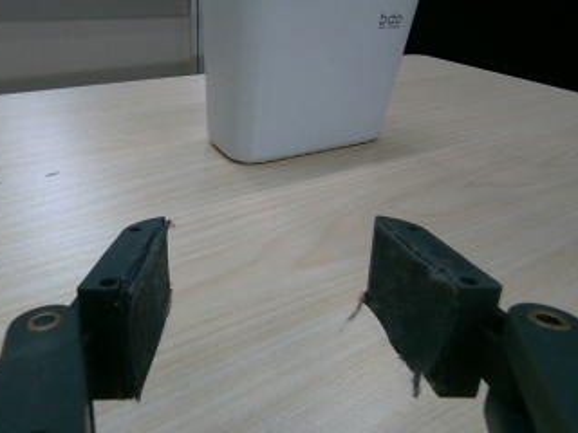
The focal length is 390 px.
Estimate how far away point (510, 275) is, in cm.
19.3
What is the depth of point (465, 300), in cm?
7.0
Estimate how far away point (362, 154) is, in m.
0.305
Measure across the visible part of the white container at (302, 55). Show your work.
Real size ≈ 13.8 cm
Opposite edges: (206, 81), (392, 81)
Apparent size = 392 - 206 = 186 px
